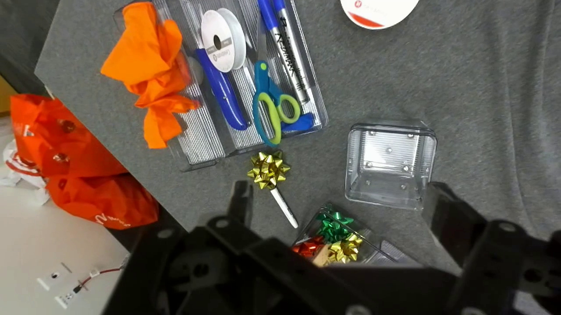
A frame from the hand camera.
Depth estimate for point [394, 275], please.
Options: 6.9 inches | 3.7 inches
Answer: 3.7 inches
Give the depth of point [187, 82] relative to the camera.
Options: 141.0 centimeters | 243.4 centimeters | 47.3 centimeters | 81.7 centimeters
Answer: 47.3 centimeters
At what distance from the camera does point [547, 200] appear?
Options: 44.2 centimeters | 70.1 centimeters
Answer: 44.2 centimeters
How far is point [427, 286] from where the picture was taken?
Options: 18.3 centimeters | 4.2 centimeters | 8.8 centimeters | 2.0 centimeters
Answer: 8.8 centimeters
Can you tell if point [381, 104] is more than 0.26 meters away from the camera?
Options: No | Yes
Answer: Yes
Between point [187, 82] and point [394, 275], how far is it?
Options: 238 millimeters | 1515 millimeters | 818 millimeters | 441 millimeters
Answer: 441 millimeters
